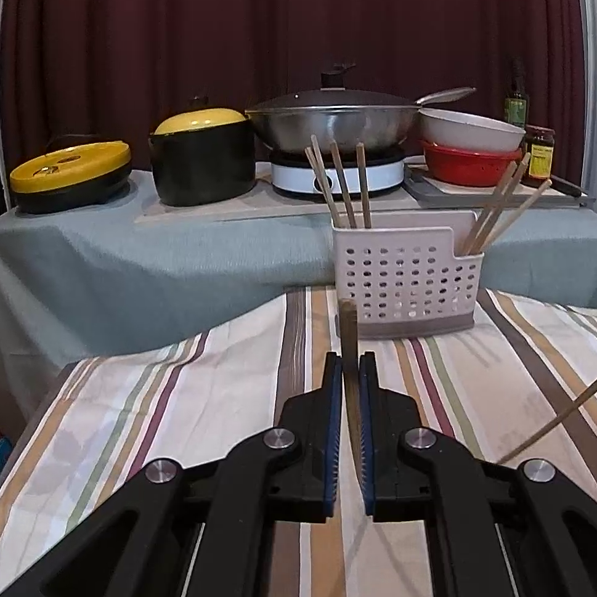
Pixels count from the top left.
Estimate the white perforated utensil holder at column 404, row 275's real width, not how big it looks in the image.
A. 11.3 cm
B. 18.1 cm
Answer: B
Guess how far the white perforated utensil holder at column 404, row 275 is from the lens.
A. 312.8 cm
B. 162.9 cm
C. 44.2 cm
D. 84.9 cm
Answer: C
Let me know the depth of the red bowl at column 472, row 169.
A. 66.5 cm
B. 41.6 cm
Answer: A
